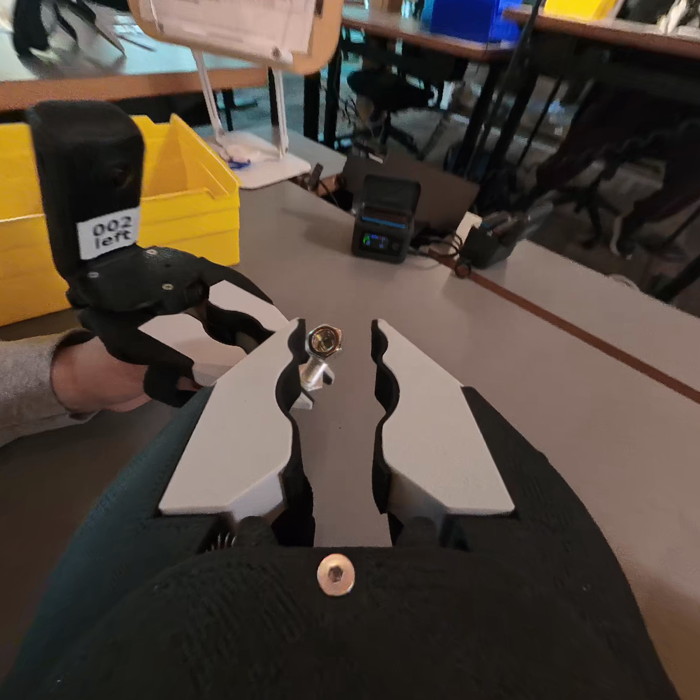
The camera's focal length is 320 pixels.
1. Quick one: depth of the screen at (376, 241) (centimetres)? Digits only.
42.4
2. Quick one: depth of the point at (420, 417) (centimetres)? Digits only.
8.5
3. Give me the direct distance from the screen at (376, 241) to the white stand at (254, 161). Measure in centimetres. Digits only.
33.5
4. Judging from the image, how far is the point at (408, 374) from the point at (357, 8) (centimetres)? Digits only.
270.7
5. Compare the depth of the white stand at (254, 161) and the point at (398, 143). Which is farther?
point at (398, 143)
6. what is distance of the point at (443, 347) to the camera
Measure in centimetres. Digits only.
35.8
